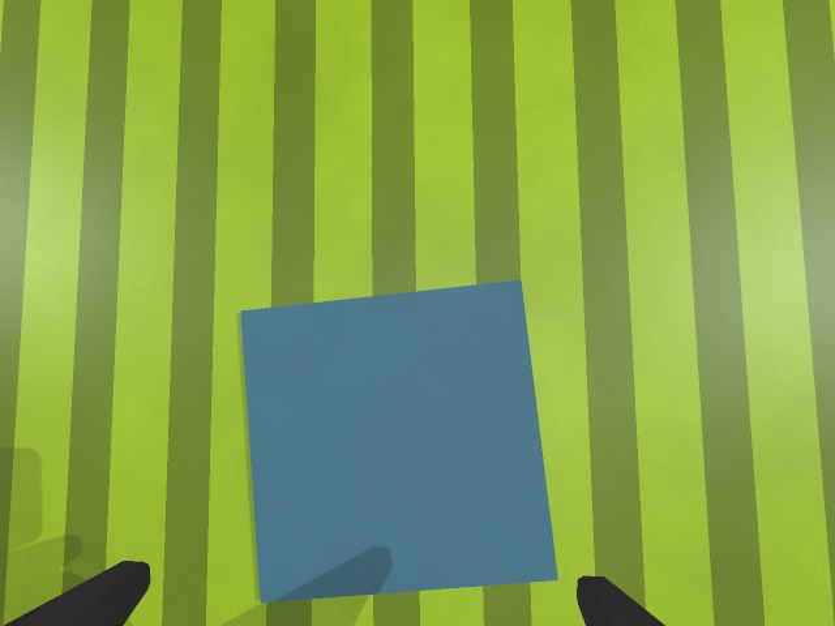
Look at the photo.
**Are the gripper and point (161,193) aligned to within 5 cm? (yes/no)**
no

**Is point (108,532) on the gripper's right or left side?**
left

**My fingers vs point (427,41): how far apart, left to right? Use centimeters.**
right 1.1 cm

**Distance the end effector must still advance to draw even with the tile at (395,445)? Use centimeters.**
6.0 cm

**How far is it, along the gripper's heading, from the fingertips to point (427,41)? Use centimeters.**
9.3 cm

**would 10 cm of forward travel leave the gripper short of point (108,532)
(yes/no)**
no

